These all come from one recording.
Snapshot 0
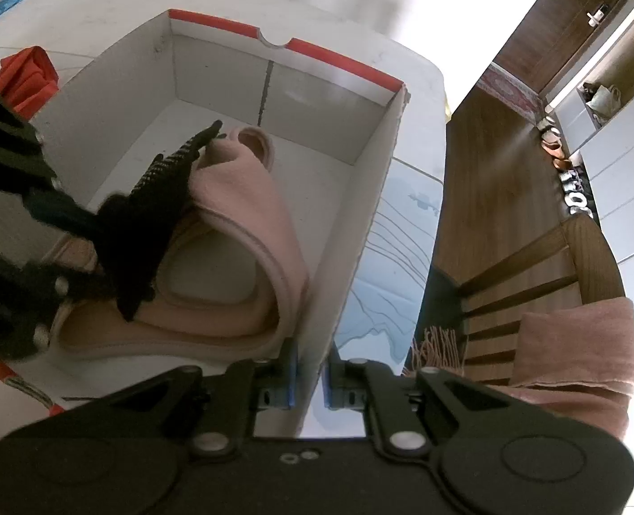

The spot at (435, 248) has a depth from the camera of 121.5 cm.
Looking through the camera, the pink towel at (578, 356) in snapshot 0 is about 33.4 cm away.
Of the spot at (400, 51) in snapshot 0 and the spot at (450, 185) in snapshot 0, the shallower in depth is the spot at (400, 51) in snapshot 0.
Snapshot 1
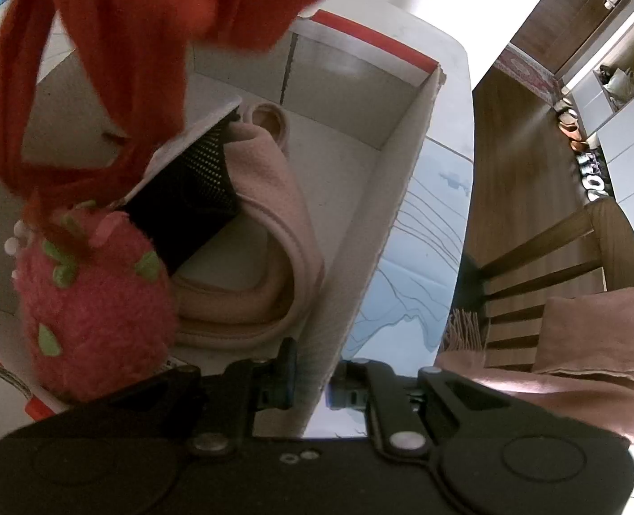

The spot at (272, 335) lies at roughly 18.5 cm from the camera.
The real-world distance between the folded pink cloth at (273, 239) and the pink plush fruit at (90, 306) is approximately 10.4 cm.
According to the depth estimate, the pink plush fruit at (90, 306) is 9.7 cm from the camera.
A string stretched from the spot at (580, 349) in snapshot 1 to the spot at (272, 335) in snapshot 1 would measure 43.1 cm.
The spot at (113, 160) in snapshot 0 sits 24.9 cm from the camera.
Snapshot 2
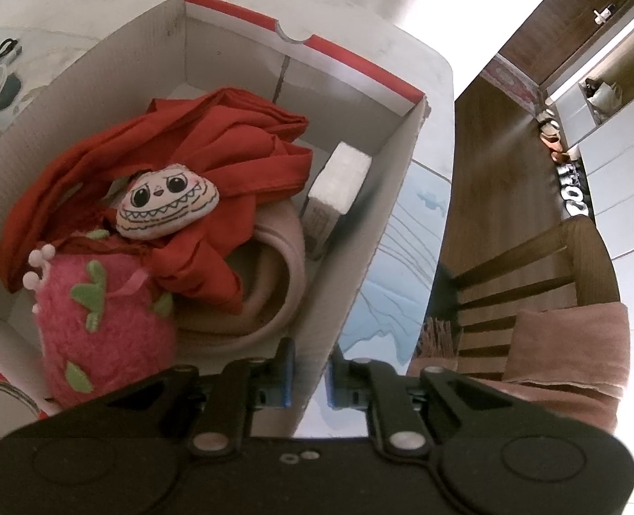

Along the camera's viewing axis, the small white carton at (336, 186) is 18.8 cm out.
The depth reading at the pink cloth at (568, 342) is 36.1 cm.
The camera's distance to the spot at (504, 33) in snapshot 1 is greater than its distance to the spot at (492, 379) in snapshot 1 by 43.1 cm.
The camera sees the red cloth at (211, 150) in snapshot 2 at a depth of 17.4 cm.
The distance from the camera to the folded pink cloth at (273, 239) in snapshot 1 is 18.1 cm.
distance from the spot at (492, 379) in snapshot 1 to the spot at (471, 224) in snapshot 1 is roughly 91.0 cm
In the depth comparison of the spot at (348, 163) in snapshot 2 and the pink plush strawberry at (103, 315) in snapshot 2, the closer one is the pink plush strawberry at (103, 315) in snapshot 2.
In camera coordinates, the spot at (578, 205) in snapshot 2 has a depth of 162.5 cm.
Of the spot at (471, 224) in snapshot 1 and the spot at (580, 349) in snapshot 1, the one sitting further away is the spot at (471, 224) in snapshot 1.
